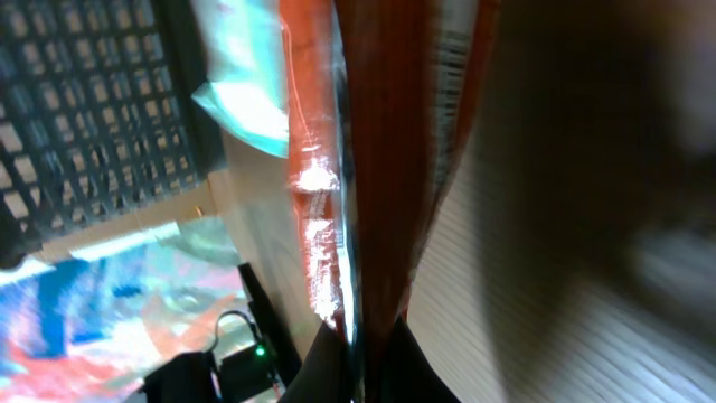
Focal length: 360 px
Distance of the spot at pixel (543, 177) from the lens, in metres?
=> 0.081 metres, roughly.
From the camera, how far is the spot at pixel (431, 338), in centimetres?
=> The camera is 14.5 centimetres from the spot at pixel (431, 338).
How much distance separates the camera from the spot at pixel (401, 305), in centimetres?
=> Around 7.6 centimetres.
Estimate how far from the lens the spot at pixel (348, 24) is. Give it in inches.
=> The spot at pixel (348, 24) sits about 2.6 inches away.
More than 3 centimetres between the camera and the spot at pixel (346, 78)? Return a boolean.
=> True
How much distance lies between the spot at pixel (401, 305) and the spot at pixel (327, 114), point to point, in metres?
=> ~0.042 metres
